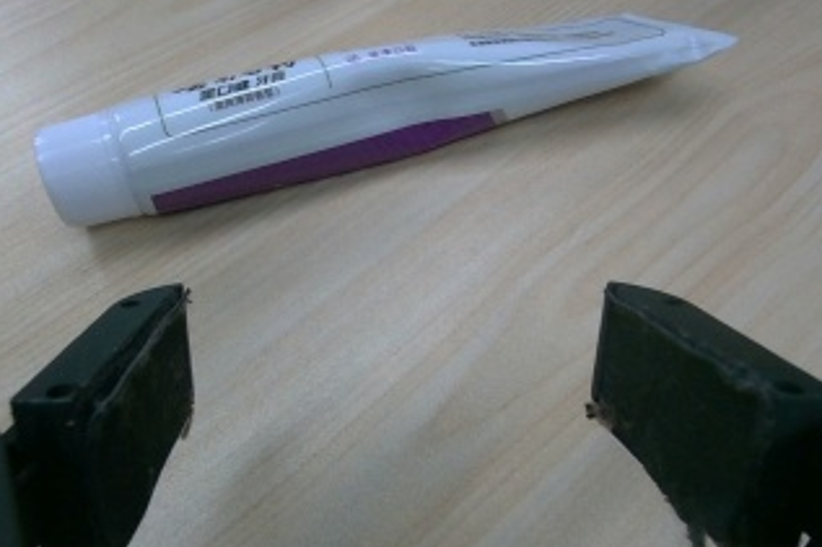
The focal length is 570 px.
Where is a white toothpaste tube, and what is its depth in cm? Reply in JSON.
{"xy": [302, 120], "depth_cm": 14.7}
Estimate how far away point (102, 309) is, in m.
0.144
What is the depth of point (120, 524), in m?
0.071
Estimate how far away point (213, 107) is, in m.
0.141
